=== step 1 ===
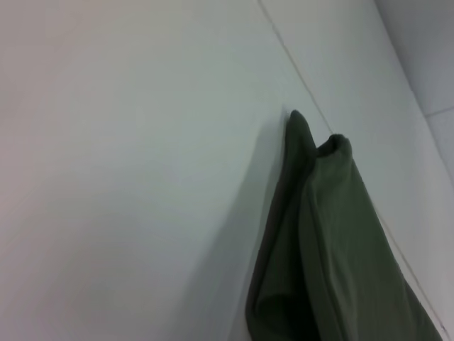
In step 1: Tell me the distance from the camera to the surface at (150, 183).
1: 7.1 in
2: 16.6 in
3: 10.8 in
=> 1: 7.1 in
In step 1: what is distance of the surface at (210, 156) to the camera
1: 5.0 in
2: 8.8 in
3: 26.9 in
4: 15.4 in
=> 2: 8.8 in
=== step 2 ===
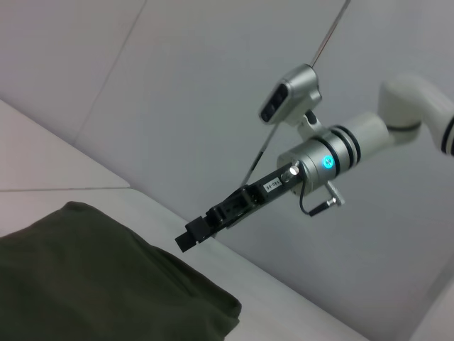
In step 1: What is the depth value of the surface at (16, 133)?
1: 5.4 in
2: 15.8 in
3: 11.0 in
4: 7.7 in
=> 1: 5.4 in
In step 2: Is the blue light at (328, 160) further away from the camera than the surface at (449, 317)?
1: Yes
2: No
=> 2: No
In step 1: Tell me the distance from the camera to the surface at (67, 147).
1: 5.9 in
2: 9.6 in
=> 1: 5.9 in
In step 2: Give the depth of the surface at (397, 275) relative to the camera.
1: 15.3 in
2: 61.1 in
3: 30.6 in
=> 3: 30.6 in
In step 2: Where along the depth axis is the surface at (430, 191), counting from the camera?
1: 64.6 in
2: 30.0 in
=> 2: 30.0 in
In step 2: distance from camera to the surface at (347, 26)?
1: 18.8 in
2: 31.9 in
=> 2: 31.9 in
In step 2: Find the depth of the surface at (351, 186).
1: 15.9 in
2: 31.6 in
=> 2: 31.6 in
